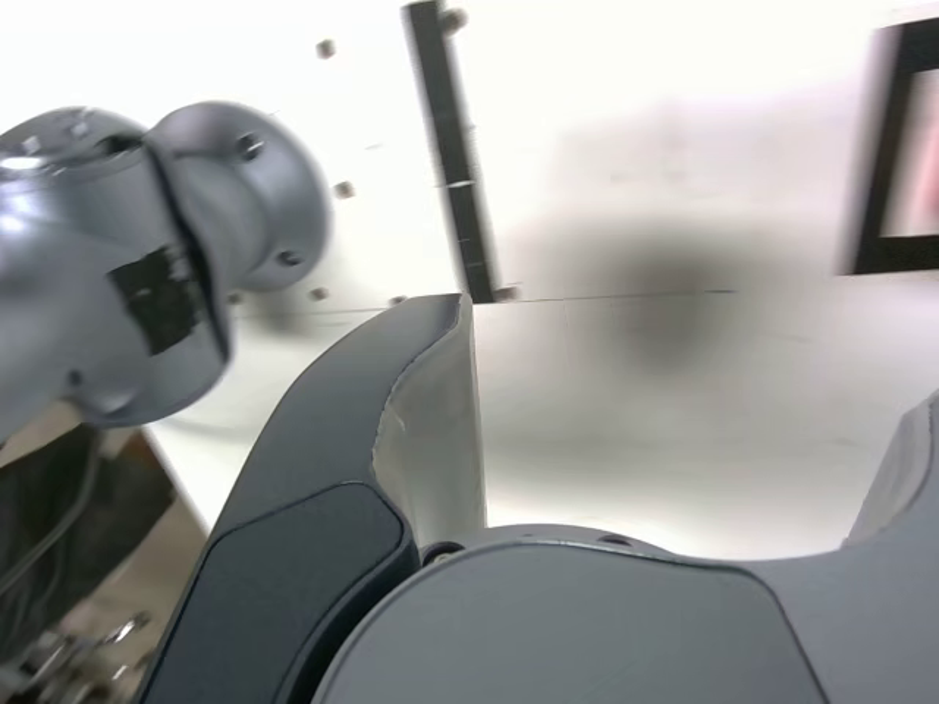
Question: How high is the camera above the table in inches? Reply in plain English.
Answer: The lens's height over the table is 11.0 in.

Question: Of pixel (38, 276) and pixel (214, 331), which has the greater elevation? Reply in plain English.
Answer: Of pixel (38, 276) and pixel (214, 331), pixel (38, 276) is higher.

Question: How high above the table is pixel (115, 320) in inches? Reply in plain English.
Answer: Pixel (115, 320) is 4.7 in above the table.

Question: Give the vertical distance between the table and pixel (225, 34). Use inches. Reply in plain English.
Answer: Measured up from the table, pixel (225, 34) is at 0.0 in.

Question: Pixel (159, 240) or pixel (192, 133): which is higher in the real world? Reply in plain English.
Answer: Of pixel (159, 240) and pixel (192, 133), pixel (159, 240) is higher.

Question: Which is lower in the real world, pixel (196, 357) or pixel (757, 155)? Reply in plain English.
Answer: The one that's lower is pixel (757, 155).

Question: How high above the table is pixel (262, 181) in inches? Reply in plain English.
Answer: Measured up from the table, pixel (262, 181) is at 0.7 in.

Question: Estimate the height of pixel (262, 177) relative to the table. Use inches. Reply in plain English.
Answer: Relative to the table, the height of pixel (262, 177) is 0.7 in.

